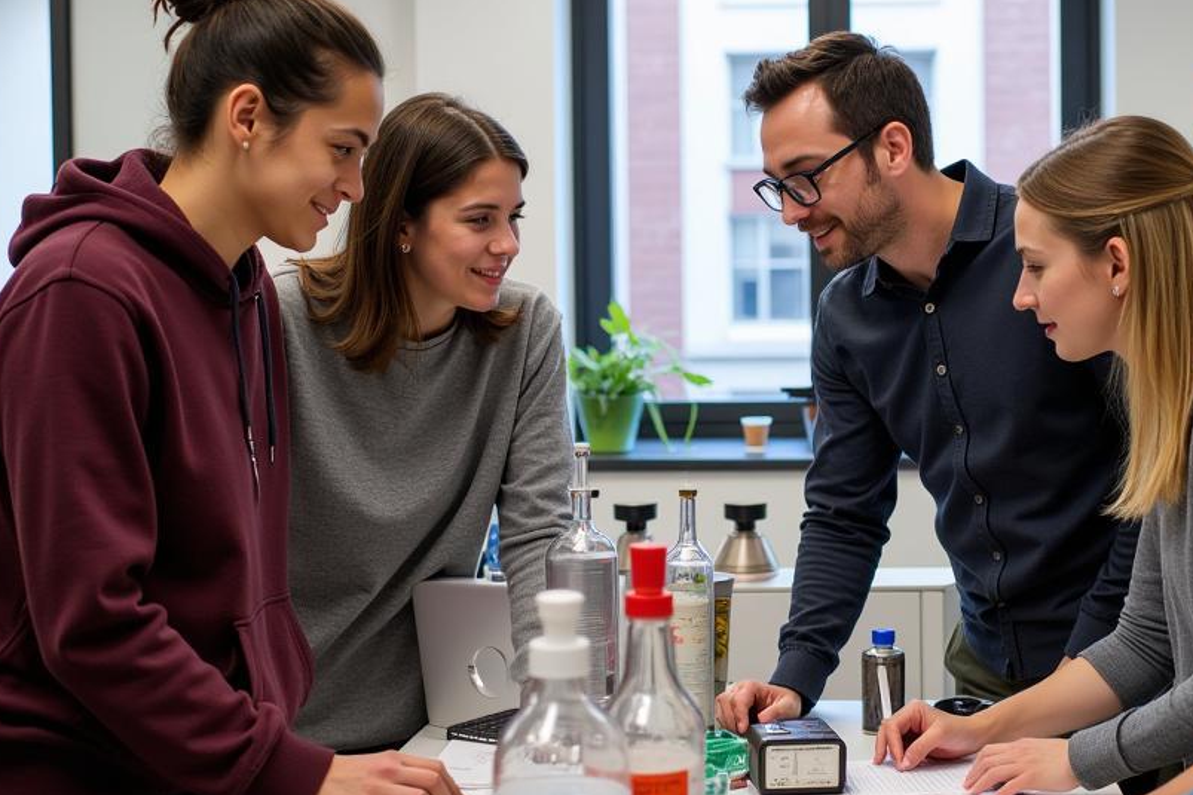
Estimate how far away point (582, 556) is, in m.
1.872
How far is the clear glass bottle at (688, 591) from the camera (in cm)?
180.9
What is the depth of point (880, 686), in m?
1.858
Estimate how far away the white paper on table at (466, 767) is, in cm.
169.4
